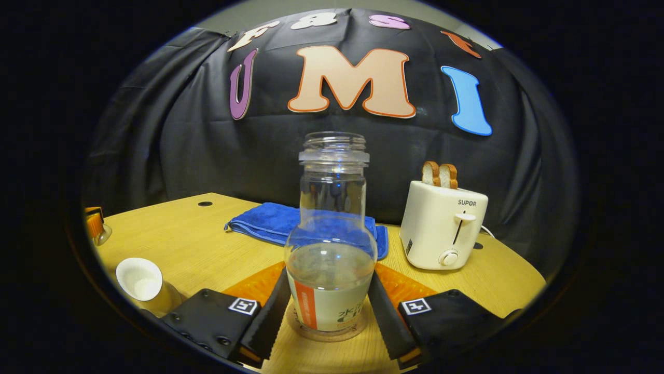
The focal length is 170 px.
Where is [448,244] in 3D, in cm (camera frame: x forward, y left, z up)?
(20.4, -18.6, -9.6)

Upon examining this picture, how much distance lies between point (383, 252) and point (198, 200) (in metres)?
0.681

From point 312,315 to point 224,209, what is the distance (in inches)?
20.19

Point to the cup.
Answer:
(139, 279)

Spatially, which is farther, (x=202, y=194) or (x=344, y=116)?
(x=202, y=194)

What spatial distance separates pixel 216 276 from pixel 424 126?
57.6 cm

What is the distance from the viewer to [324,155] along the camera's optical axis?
0.084 m

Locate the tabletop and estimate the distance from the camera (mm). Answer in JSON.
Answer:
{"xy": [207, 244], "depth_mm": 248}

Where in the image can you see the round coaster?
[358,330]

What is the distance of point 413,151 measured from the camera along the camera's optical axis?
393 millimetres

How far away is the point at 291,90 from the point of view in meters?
0.429

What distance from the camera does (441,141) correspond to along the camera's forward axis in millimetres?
364

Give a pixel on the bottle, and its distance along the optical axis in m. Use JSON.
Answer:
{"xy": [331, 244], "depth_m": 0.086}

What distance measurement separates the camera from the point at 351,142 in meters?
0.086

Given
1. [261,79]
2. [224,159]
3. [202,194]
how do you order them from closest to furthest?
[261,79], [224,159], [202,194]

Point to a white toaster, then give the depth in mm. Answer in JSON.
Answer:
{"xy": [443, 226], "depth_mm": 208}

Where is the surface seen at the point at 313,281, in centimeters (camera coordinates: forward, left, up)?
(8.0, 1.1, -5.7)

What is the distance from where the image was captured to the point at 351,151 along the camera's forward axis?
8.5cm

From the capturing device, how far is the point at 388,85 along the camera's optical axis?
35.8cm

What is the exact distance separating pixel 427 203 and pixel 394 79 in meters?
0.405

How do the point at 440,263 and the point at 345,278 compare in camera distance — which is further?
the point at 440,263

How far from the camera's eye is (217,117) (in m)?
0.520
